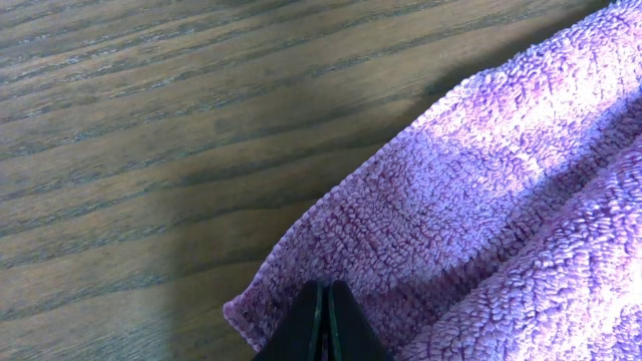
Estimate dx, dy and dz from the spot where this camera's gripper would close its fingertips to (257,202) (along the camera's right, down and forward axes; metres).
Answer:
(-0.019, -0.027, 0.005)

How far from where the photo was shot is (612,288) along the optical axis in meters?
0.081

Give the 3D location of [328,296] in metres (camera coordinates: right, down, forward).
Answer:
(0.001, 0.031, 0.086)

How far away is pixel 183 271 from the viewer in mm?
98

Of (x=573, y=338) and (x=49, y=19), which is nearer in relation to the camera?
(x=573, y=338)

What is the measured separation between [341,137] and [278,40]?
3.8cm

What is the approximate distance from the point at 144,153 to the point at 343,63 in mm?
69

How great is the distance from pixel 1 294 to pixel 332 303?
99 mm

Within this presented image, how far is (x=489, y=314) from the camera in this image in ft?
0.264

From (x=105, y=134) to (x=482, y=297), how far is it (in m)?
0.119

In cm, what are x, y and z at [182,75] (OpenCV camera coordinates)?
(-4.5, -3.4, 10.4)

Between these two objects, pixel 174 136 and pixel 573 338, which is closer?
pixel 573 338

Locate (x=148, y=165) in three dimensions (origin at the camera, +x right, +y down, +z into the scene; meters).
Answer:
(-0.054, -0.005, 0.101)

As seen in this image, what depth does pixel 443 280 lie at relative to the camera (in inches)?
3.65

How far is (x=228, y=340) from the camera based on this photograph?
3.79 inches

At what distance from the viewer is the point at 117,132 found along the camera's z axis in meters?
0.101

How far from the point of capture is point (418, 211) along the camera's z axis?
0.314 ft

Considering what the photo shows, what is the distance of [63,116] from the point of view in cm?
10.1

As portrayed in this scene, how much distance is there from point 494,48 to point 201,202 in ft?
0.355

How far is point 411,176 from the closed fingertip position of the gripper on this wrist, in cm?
4.4

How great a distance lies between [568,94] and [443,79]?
3.7 cm

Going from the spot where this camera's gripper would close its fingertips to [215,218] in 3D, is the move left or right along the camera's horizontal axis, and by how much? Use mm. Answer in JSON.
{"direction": "left", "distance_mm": 32}

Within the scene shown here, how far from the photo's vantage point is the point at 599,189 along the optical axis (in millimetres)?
89

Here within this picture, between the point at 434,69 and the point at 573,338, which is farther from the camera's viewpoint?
the point at 434,69
